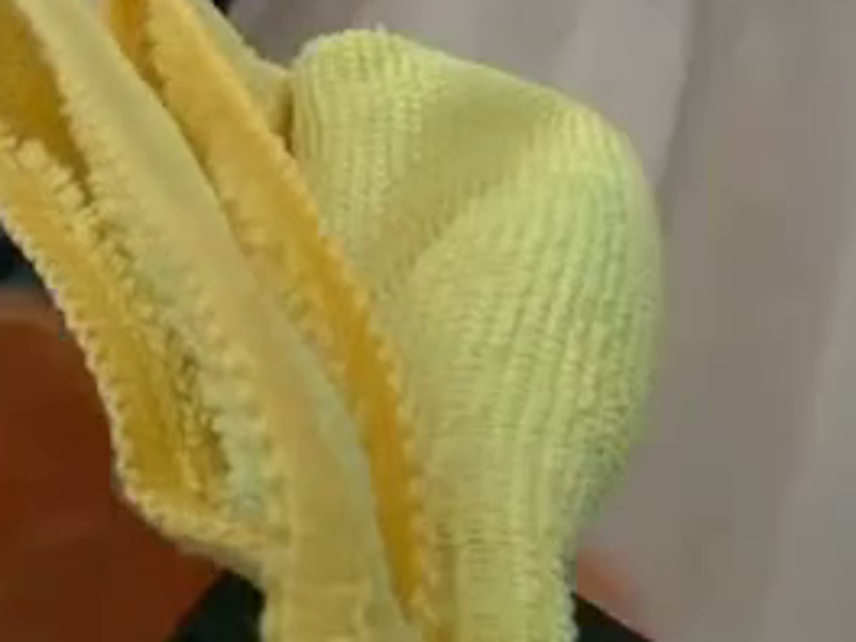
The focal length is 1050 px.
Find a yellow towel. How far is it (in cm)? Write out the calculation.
Pixel: (342, 244)
Edges: (126, 489), (656, 262)
Apparent span = √((656 − 126)² + (489 − 262)²) = 577 px
True span ≈ 5.7 cm
Distance from the camera = focal length × true span / apparent span = 1050 × 5.7 / 577 = 10.4 cm
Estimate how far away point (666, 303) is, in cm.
27.3
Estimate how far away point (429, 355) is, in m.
0.09
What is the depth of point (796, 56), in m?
0.31
